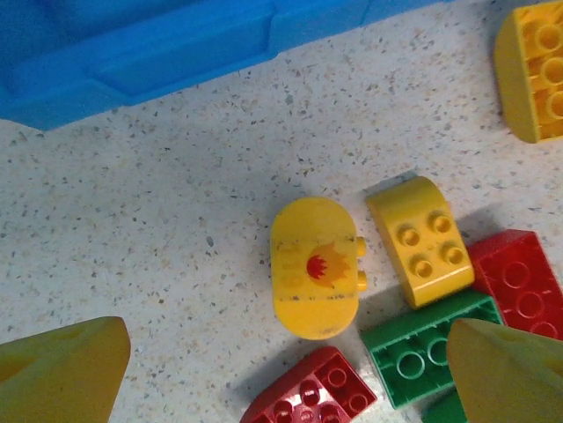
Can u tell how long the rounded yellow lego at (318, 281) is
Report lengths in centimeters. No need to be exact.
6
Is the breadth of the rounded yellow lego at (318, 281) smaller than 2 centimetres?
No
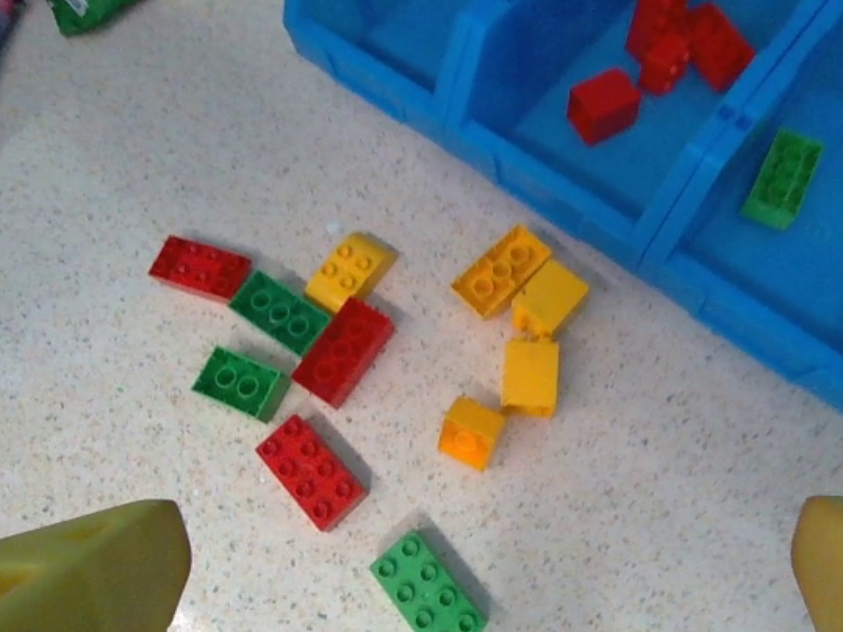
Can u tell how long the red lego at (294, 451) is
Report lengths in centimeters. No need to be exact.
6
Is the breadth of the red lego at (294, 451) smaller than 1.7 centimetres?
No
